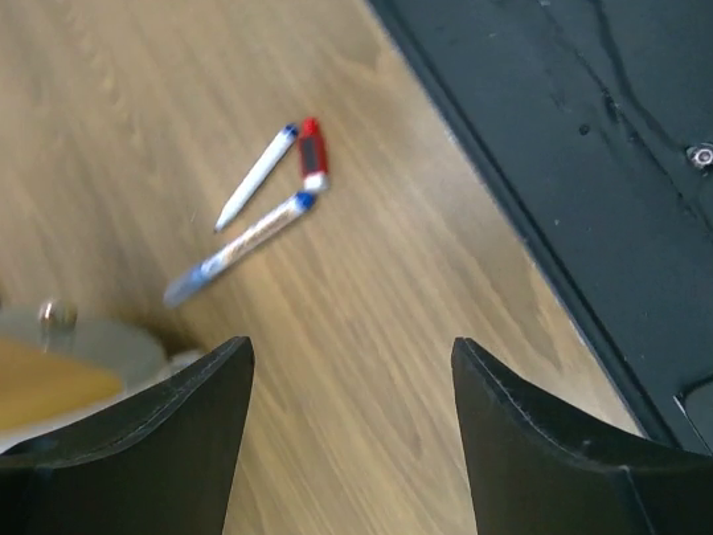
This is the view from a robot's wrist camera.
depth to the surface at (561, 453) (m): 0.07
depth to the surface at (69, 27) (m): 0.40
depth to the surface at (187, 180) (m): 0.36
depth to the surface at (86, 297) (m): 0.41
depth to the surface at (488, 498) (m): 0.10
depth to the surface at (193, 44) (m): 0.35
